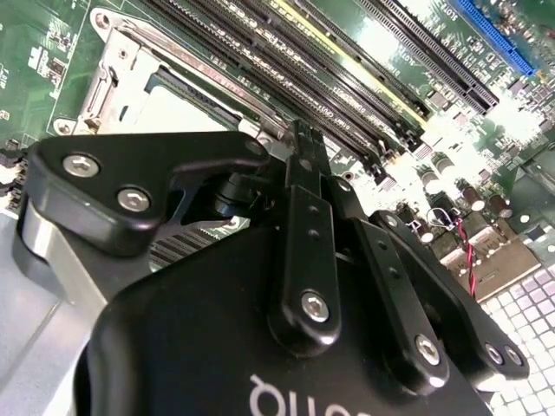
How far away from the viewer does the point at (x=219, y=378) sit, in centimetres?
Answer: Around 5.5 cm.
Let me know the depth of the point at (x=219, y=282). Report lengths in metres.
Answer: About 0.072 m from the camera.
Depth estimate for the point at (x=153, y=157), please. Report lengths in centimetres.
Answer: 8.9 cm from the camera.
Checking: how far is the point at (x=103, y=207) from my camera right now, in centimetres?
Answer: 6.9 cm from the camera.
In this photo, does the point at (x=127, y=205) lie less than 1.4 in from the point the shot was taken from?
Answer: no
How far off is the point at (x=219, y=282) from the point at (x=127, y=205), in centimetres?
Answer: I'd say 2.5 cm.
